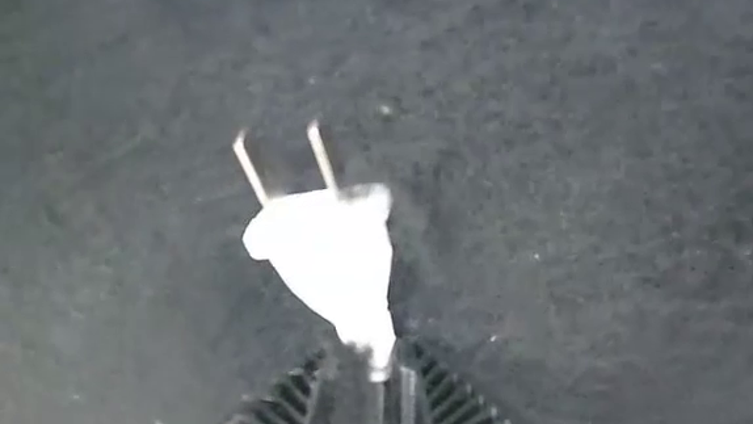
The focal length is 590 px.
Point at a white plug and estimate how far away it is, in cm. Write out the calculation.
Position in the image: (324, 240)
Endpoints: (286, 283), (384, 186)
Size in the image = √((384 - 286)² + (283 - 186)²) = 138 px
Real size ≈ 2.5 cm
Distance = focal length × real size / size in the image = 590 × 2.5 / 138 = 10.7 cm
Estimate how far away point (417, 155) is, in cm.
9.9
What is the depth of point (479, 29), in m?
0.090
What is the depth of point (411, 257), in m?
0.108
